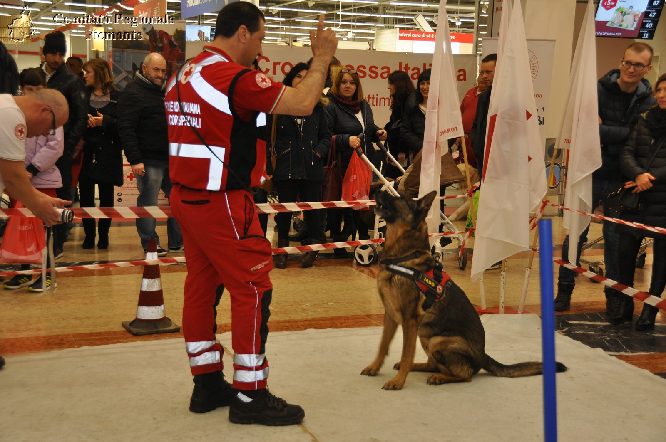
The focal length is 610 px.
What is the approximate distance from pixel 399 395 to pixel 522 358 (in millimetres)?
1124

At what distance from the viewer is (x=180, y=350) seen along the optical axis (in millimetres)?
3963

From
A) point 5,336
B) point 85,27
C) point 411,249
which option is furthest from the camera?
point 85,27

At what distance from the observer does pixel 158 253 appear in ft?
22.1

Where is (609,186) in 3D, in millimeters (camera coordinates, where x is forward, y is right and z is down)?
(5441, 2446, -310)

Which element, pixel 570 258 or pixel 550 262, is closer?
pixel 550 262

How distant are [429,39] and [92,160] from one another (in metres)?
15.8

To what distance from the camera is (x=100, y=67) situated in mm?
6984

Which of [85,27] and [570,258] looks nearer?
[570,258]

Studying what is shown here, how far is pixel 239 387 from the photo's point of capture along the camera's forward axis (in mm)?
2883

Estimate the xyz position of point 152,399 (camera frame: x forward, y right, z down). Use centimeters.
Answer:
(321, -94, 93)

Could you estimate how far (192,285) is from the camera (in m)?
3.01

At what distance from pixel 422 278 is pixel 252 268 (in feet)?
3.57

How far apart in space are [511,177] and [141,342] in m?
2.85

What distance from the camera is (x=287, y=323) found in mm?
4719

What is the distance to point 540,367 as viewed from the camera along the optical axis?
11.9 feet

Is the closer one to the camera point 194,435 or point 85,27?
point 194,435

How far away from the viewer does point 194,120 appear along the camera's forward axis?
8.81 feet

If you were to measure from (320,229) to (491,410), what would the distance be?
3905 millimetres

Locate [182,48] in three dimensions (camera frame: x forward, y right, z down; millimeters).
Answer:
(8453, -2070, -2371)

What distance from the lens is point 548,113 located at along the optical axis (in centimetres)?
1002

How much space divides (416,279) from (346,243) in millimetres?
2245

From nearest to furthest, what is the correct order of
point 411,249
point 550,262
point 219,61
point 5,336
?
point 550,262 < point 219,61 < point 411,249 < point 5,336
